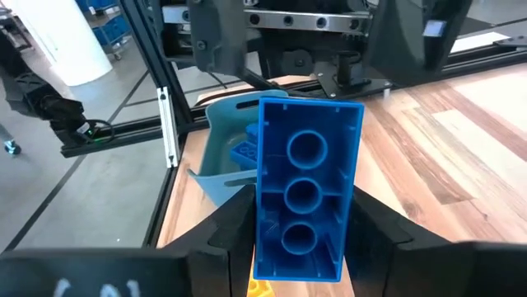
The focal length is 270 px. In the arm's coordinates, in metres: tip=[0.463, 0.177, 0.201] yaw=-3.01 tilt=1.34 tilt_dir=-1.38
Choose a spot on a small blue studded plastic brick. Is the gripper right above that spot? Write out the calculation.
Small blue studded plastic brick: pixel (304, 198)
Where the gripper would land: (292, 195)
Offset right in the picture: about 0.005 m
Offset up in the picture: about -0.010 m
Picture right, in the arm's axes = (cos(yaw), sin(yaw)) = (cos(-3.01), sin(-3.01)) = (-0.991, -0.131)
Picture up, in the arm's axes = (-sin(yaw), cos(yaw)) = (0.131, -0.991)
Move = offset right * picture right + offset up * picture up = 0.005 * (-0.991, -0.131) + (-0.010) * (0.131, -0.991) = (-0.006, 0.009) m
Goal = tip + move = (0.463, 0.177) + (-0.006, 0.009) = (0.457, 0.186) m
Length of the move = sqrt((-0.006)^2 + 0.009^2) = 0.011 m
Lined up (within 0.02 m)? 0.011 < 0.02, so yes
